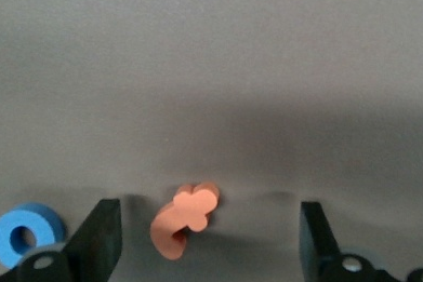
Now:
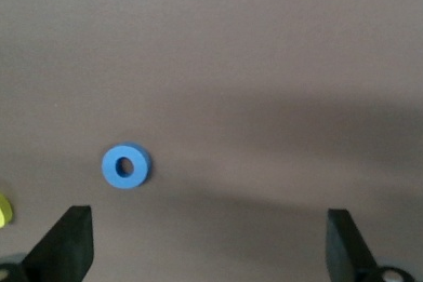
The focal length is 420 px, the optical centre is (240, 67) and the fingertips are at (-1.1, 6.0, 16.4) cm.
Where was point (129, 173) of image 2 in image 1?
[32, 247]
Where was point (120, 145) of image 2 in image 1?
[18, 209]
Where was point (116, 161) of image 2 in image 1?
[11, 232]
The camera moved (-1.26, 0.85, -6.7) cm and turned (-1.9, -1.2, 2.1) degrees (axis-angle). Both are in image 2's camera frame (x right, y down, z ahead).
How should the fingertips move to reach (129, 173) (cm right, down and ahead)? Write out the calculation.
Same point in image 1: (32, 247)
Lens distortion: small
With the camera's turn undone = (32, 247) rotated by (1.9, 1.2, -2.1) degrees = (52, 236)
Shift in x = 52 - 129 = -77 px
Pixels from centre = 52 - 240 = -188 px
Depth = (focal length * move right - pixels from centre * move ahead) / shift = (420 * (-1.26) - (-188) * (-6.7)) / (-77) = (-529.2 - 1259.6) / (-77) = -1788.8 / (-77) = 23.2 cm
Right of the camera = (x - centre x) * depth / focal length = (129 - 240) * 23.2 / 420 = -6.1 cm
Down from the camera = (y - centre y) * depth / focal length = (173 - 67) * 23.2 / 420 = 5.9 cm
Offset = (right, down, depth) - fingertips = (-6.1, 5.9, 23.2) - (-1.1, 6.0, 16.4) = (-5.0, -0.1, 6.8) cm
If I closed now, would that point be between the fingertips? no
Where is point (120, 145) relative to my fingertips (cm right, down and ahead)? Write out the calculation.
Same point in image 1: (18, 209)
Lens distortion: small
With the camera's turn undone = (18, 209) rotated by (1.9, 1.2, -2.1) degrees = (36, 200)
Shift in x = 36 - 120 = -84 px
Pixels from centre = 36 - 240 = -204 px
Depth = (focal length * move right - pixels from centre * move ahead) / shift = (420 * (-1.26) - (-204) * (-6.7)) / (-84) = (-529.2 - 1366.8) / (-84) = -1896 / (-84) = 22.6 cm
Right of the camera = (x - centre x) * depth / focal length = (120 - 240) * 22.6 / 420 = -6.5 cm
Down from the camera = (y - centre y) * depth / focal length = (145 - 67) * 22.6 / 420 = 4.2 cm
Offset = (right, down, depth) - fingertips = (-6.5, 4.2, 22.6) - (-1.1, 6.0, 16.4) = (-5.4, -1.8, 6.2) cm
If I closed now, would that point be between the fingertips? no
